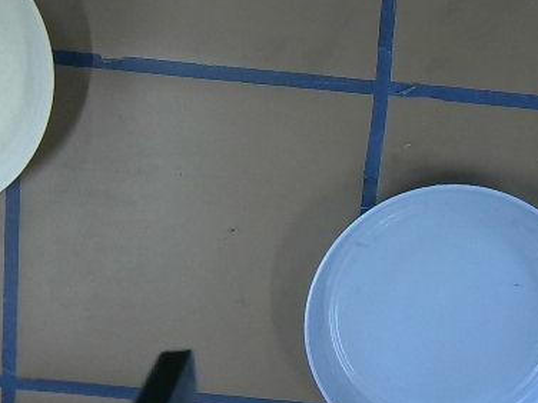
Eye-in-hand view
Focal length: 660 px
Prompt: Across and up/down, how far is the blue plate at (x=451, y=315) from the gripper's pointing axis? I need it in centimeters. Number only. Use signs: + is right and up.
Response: 6.3, -10.9

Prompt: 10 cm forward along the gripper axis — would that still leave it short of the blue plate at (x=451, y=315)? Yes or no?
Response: yes

